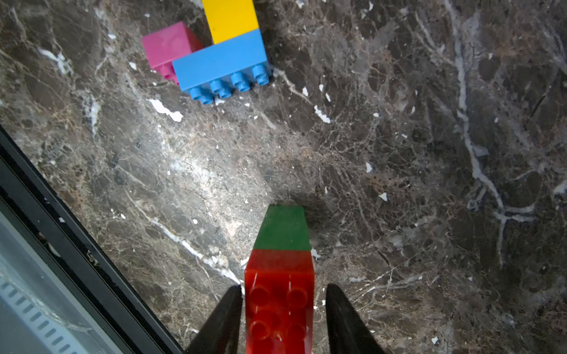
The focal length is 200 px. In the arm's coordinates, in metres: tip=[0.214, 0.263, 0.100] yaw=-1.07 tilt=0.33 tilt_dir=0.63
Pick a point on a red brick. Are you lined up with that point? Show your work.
Red brick: at (279, 270)
Where the gripper would land: (282, 295)
Offset right in the picture ≈ -0.001 m
Offset up in the picture ≈ 0.014 m
Picture right, in the arm's axes = (cos(yaw), sin(yaw)) = (cos(-1.07), sin(-1.07)) = (0.480, -0.877)
Picture up, in the arm's axes = (-sin(yaw), cos(yaw)) = (0.877, 0.480)
Move = offset right × picture right + offset up × picture up = -0.001 × (0.480, -0.877) + 0.014 × (0.877, 0.480) = (0.012, 0.008) m
Target = tip + move = (0.214, 0.263) + (0.012, 0.008) = (0.226, 0.271) m
Distance to move = √(0.012² + 0.008²) = 0.014 m
Lined up (within 0.02 m)? 0.014 < 0.02, so yes
